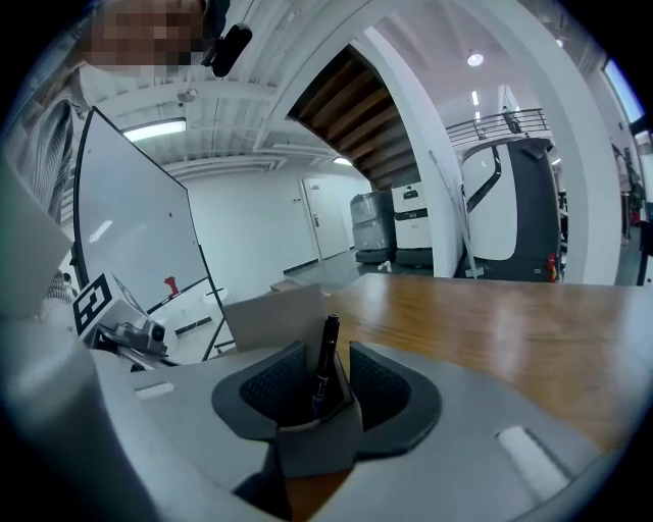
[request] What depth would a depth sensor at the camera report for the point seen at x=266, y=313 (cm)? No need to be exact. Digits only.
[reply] 11
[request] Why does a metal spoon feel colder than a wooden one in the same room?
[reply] Metal conducts heat away from your hand faster than wood does.
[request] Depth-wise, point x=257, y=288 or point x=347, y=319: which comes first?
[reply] point x=347, y=319
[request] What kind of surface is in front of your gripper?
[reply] A shiny brown wooden tabletop.
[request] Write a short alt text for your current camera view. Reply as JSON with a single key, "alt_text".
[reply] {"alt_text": "Fisheye view of a gripper with a dark pen-like object between its fingers, above a shiny wooden surface in a bright white room"}
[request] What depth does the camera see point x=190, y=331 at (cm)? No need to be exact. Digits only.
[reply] 191
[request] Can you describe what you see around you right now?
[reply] I'm looking through a wide-angle lens at my gripper, with a dark pen-like object upright between its fingers and a glossy wooden surface beyond. On the left are a framed whiteboard and a white block with a black square pattern. Behind them is a bright room with white walls, a door, the underside of a staircase and some large grey and white machines.
